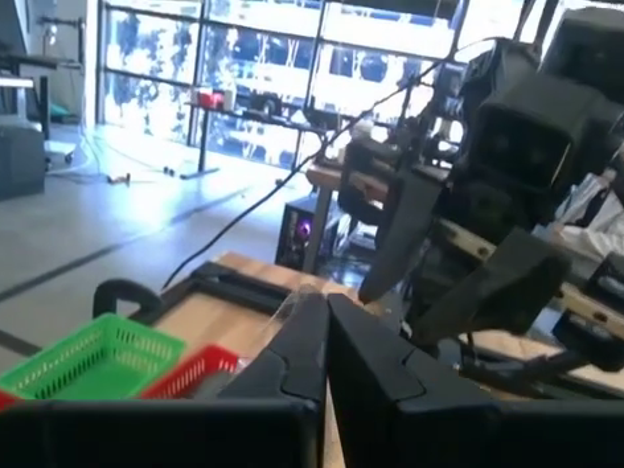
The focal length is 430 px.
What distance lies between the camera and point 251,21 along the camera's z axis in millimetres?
4267

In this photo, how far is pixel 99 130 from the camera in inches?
193.74

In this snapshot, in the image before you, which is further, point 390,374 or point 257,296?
point 257,296

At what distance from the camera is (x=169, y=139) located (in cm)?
485.5

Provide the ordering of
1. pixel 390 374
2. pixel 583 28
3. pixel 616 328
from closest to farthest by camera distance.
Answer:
pixel 390 374 → pixel 616 328 → pixel 583 28

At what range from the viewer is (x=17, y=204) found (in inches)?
121.44

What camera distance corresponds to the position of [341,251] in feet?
9.487

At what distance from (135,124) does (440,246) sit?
5285 millimetres

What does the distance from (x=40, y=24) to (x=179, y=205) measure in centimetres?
234.9

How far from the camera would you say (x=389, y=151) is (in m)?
0.266

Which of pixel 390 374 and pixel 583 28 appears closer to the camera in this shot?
pixel 390 374

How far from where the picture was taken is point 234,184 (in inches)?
181.52

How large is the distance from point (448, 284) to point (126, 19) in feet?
17.732

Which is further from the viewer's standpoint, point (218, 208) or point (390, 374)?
point (218, 208)

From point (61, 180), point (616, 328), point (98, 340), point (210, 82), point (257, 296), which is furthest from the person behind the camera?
point (210, 82)

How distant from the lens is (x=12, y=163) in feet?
10.261

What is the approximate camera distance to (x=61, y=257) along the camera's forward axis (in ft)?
8.138

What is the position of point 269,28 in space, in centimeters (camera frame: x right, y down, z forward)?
(-43.1, -203.6, 422.9)

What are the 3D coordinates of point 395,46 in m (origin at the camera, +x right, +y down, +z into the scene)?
(0.762, -1.712, 3.960)

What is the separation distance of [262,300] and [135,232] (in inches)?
103.48

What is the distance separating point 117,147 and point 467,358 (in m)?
5.027

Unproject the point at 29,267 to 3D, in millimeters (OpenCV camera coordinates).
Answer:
(-1577, 188, 2297)

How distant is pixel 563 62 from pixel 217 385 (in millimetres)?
402
